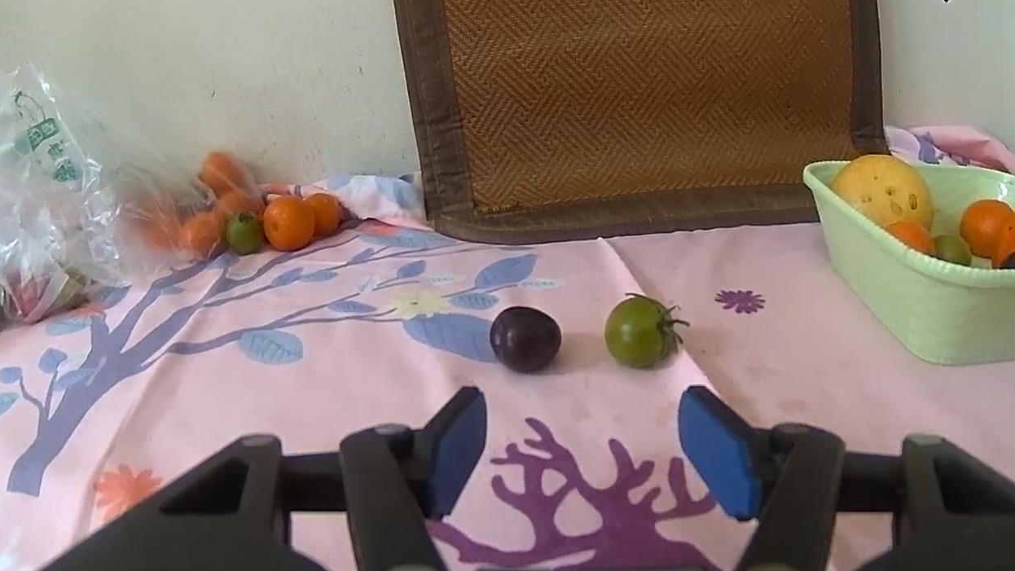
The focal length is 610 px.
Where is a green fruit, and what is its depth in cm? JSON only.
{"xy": [642, 336], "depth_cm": 23.2}
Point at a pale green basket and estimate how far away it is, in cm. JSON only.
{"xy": [954, 314], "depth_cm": 21.4}
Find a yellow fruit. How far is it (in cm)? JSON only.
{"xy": [877, 186], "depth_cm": 29.9}
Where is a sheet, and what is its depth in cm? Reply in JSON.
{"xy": [339, 366], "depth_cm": 24.1}
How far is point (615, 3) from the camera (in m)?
0.415
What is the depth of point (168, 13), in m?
0.360
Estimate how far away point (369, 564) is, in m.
0.062
